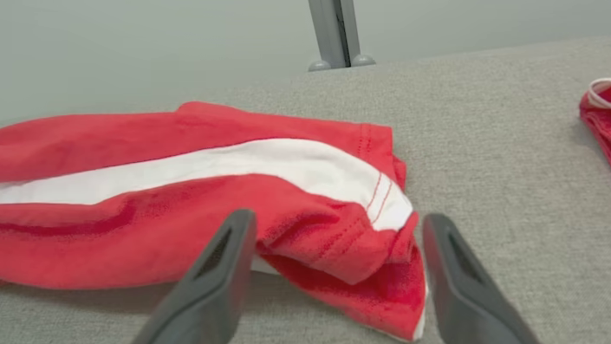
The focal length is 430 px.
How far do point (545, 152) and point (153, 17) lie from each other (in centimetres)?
63.1

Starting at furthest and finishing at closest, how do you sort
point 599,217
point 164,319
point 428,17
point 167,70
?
1. point 167,70
2. point 428,17
3. point 599,217
4. point 164,319

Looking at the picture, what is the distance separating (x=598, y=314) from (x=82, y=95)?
85.8 cm

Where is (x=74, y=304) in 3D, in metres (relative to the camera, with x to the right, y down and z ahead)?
(-0.115, 0.066, 0.216)

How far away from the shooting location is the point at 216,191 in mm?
176

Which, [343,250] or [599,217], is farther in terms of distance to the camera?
[599,217]

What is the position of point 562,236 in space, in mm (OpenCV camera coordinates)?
(115, 28, 179)

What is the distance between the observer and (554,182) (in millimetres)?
205

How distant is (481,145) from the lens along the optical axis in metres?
0.24

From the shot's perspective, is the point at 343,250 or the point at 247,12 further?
the point at 247,12

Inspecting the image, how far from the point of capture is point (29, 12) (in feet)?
2.37

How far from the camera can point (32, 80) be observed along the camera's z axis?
808 millimetres

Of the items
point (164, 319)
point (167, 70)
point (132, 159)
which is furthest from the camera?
point (167, 70)

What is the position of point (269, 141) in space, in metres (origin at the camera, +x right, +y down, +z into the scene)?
(-0.016, -0.014, 0.193)

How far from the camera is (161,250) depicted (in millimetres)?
172

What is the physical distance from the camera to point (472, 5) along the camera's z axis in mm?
587

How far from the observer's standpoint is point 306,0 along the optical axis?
24.80 inches

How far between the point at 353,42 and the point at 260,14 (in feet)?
0.47

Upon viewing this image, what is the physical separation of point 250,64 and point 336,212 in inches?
23.47

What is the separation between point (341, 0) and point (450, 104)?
1.288 ft

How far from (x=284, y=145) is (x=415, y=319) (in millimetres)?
91

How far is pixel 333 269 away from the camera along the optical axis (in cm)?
14.9

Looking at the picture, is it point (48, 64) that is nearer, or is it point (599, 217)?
point (599, 217)
